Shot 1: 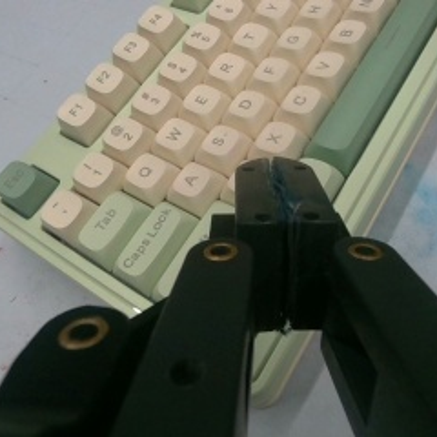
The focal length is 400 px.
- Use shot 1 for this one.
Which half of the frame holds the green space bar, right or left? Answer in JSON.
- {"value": "right"}
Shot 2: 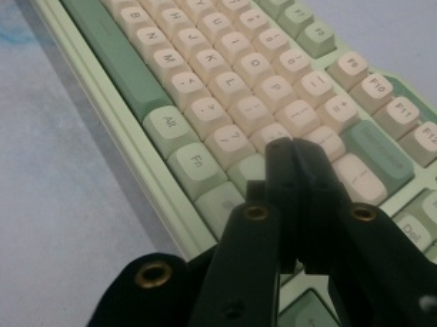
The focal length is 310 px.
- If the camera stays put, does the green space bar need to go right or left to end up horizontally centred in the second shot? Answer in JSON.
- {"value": "right"}
